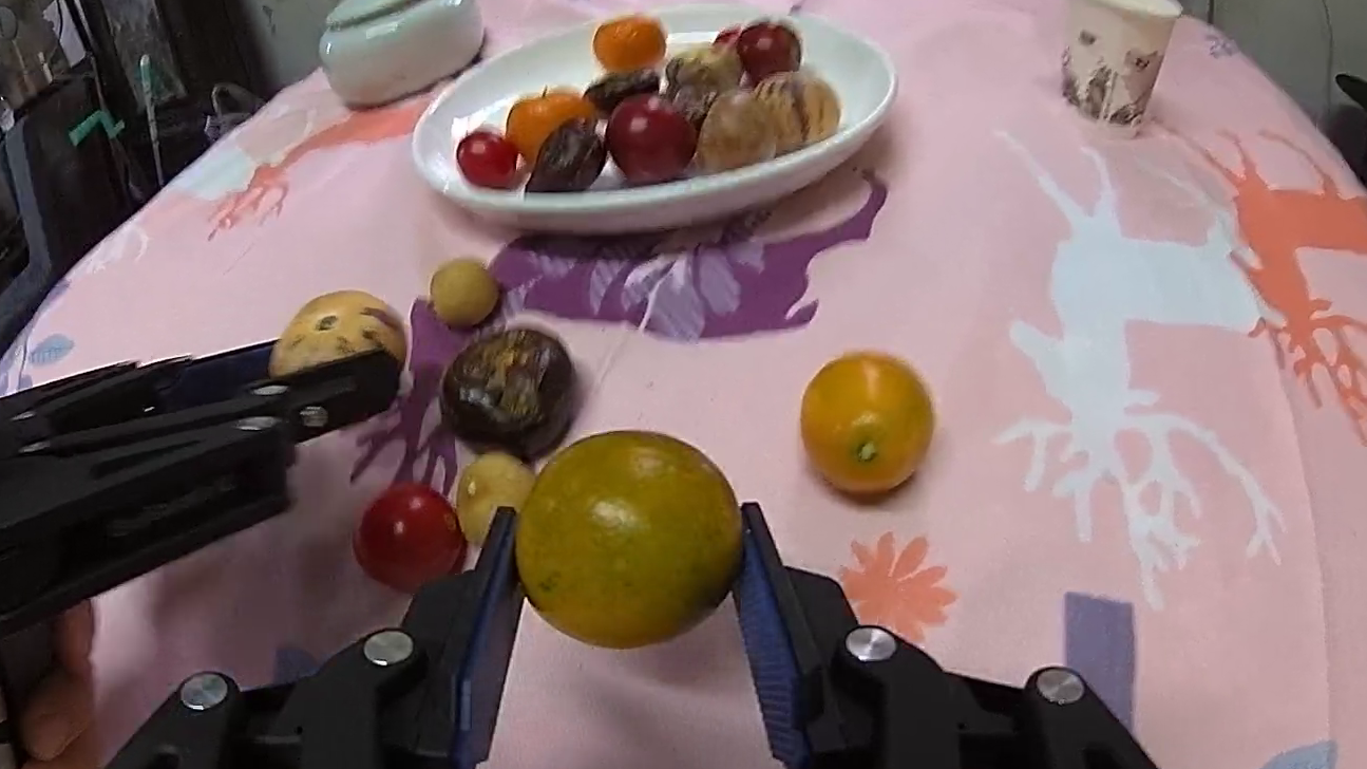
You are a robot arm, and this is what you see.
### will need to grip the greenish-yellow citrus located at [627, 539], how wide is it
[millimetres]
~37 millimetres

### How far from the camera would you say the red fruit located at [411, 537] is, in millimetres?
~167 millimetres

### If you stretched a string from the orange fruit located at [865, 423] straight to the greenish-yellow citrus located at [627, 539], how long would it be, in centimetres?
~8.3 centimetres

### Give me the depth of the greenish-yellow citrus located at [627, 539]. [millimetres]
~96 millimetres

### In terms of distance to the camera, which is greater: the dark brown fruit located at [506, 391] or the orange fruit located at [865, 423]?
The dark brown fruit

